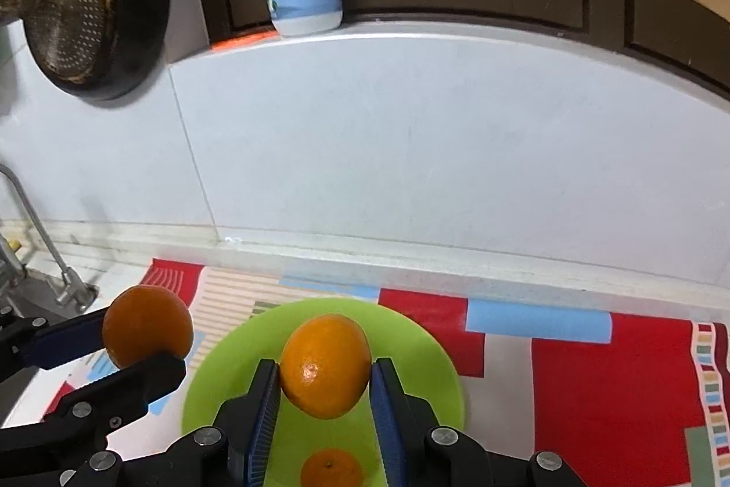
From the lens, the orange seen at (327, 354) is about 11.0 cm away.
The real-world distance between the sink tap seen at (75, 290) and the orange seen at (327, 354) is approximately 46.0 cm.
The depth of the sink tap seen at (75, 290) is 41.1 cm.
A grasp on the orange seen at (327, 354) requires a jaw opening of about 3.0 cm.
